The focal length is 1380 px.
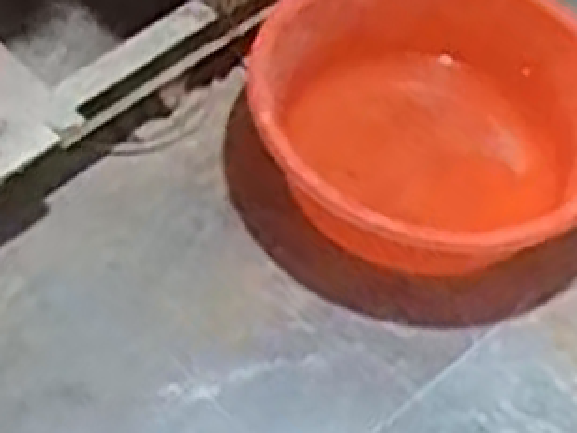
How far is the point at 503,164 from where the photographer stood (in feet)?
5.424

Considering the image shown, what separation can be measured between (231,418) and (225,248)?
0.215 meters

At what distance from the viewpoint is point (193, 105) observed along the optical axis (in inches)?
63.75

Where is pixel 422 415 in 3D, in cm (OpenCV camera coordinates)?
(13.4, 20.0, 143.7)

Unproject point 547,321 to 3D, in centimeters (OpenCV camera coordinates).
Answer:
(27.4, 11.0, 151.4)

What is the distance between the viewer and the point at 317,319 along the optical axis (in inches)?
59.23

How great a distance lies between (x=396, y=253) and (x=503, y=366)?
16.2 cm

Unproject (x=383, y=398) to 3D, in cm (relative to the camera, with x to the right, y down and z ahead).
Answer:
(9.5, 18.5, 144.1)

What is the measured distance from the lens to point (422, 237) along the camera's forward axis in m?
1.516

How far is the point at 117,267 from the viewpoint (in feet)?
4.904

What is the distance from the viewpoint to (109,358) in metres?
1.437

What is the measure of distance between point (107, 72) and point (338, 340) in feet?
1.239

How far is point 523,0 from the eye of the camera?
158.8 cm

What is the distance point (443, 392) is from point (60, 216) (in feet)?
1.477

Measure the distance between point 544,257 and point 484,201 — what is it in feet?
0.555

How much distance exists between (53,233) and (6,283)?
0.263 feet

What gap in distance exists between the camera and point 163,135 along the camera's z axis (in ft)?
5.212

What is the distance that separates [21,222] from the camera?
4.911ft
